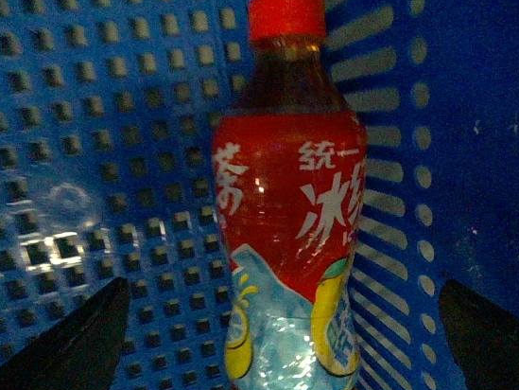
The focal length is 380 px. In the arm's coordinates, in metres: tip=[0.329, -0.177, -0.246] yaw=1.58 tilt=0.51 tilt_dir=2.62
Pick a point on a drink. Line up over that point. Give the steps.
Drink: pixel (289, 213)
Where the gripper would land: (234, 252)
Offset right in the picture ≈ 0.016 m
Offset up in the picture ≈ 0.018 m
Picture right, in the arm's axes = (cos(yaw), sin(yaw)) = (cos(1.58), sin(1.58)) = (-0.009, 1.000)
Picture up, in the arm's axes = (-sin(yaw), cos(yaw)) = (-1.000, -0.009)
Move = offset right * picture right + offset up * picture up = 0.016 * (-0.009, 1.000) + 0.018 * (-1.000, -0.009) = (-0.018, 0.016) m
New position = tip + move = (0.329, -0.177) + (-0.018, 0.016) = (0.311, -0.161) m
Length of the move = sqrt((-0.018)^2 + 0.016^2) = 0.024 m
Lined up to begin with (within 0.02 m)? 0.024 >= 0.02, so no
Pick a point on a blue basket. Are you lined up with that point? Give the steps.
Blue basket: pixel (60, 166)
Where the gripper would land: (234, 252)
Offset right in the picture ≈ -0.071 m
Offset up in the picture ≈ 0.034 m
Picture right, in the arm's axes = (cos(yaw), sin(yaw)) = (cos(1.58), sin(1.58)) = (-0.009, 1.000)
Picture up, in the arm's axes = (-sin(yaw), cos(yaw)) = (-1.000, -0.009)
Move = offset right * picture right + offset up * picture up = -0.071 * (-0.009, 1.000) + 0.034 * (-1.000, -0.009) = (-0.033, -0.071) m
New position = tip + move = (0.329, -0.177) + (-0.033, -0.071) = (0.296, -0.248) m
Length of the move = sqrt((-0.033)^2 + (-0.071)^2) = 0.078 m
Lined up (within 0.02 m)? 0.078 >= 0.02, so no
